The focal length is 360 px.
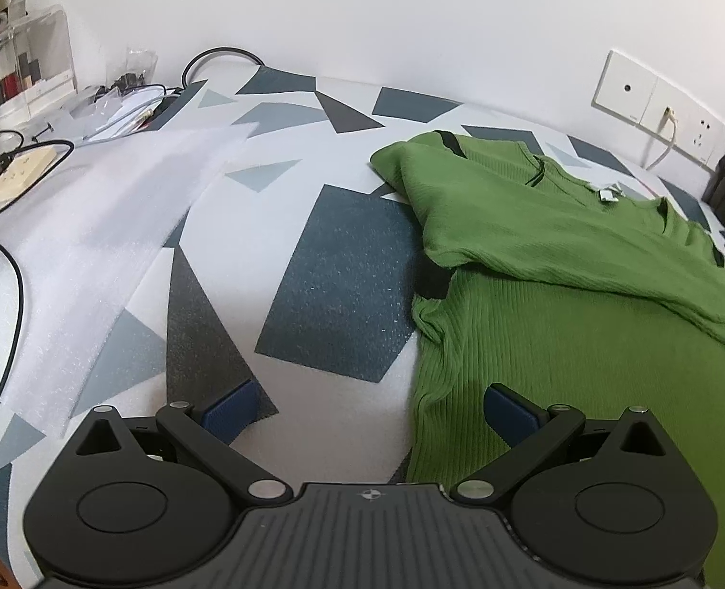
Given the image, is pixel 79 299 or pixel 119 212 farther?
pixel 119 212

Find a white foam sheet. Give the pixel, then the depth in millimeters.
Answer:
(105, 213), 231 millimeters

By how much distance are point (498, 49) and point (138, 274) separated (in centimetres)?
47.9

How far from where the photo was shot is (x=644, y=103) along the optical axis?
0.339m

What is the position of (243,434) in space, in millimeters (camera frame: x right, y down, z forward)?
(-53, 61, 142)

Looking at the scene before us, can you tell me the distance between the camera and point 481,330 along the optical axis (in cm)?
18.6

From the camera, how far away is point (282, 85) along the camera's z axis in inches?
15.90

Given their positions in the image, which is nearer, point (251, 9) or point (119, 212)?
point (119, 212)

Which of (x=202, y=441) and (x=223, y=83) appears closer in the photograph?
(x=202, y=441)

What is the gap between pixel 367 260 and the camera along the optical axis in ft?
0.713

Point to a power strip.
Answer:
(19,172)

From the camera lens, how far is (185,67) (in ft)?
1.380

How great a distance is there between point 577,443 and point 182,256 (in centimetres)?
22.4

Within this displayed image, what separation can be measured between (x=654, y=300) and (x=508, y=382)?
170mm

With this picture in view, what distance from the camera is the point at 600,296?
211mm

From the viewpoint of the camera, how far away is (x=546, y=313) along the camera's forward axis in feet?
0.643

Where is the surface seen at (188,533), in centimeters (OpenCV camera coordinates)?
(-2.9, 3.9, 4.4)

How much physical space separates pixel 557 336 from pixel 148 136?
0.429m

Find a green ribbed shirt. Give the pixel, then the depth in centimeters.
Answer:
(551,289), 20.9 centimeters

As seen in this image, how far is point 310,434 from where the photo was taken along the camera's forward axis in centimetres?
14.6
